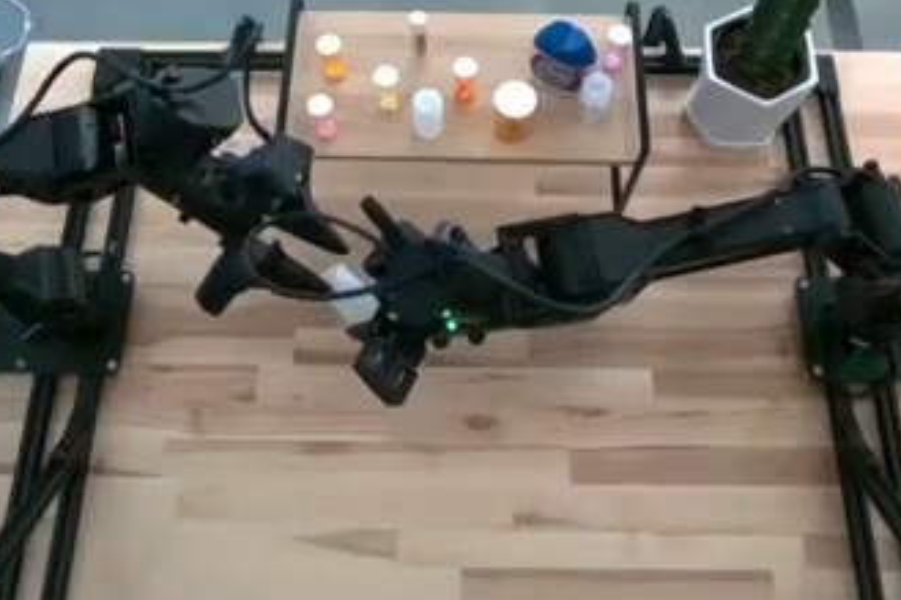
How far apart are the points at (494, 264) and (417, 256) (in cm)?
5.8
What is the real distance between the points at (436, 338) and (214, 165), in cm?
24.3
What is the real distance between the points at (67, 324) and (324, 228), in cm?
32.6
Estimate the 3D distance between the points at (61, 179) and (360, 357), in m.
0.277
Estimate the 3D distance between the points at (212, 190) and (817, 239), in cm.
48.3
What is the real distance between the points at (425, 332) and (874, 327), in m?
0.477
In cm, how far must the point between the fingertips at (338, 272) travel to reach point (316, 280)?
3.6
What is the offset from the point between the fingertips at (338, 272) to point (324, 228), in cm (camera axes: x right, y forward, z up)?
-1.3, 0.6, 4.0
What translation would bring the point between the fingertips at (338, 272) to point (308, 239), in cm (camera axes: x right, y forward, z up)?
-3.1, 1.9, 3.0
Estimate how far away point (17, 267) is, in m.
0.882
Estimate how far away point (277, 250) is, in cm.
74.8
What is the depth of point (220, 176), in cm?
75.3
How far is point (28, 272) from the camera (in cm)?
88.9
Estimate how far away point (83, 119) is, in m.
0.707
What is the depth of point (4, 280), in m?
0.861
